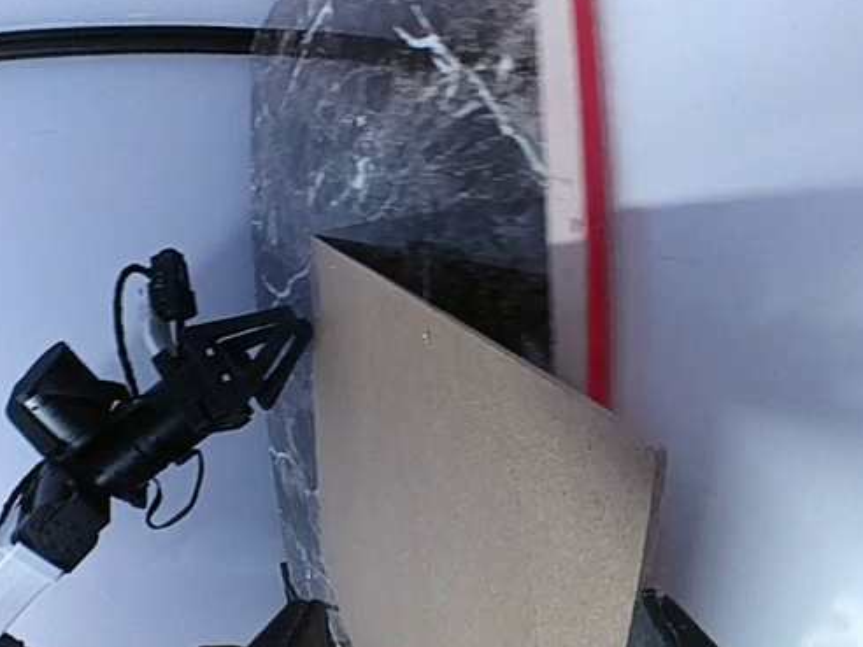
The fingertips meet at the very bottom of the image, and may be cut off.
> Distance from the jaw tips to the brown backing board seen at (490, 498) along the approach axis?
Around 0.068 m.
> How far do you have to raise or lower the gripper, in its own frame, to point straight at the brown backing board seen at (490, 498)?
0.030 m down.
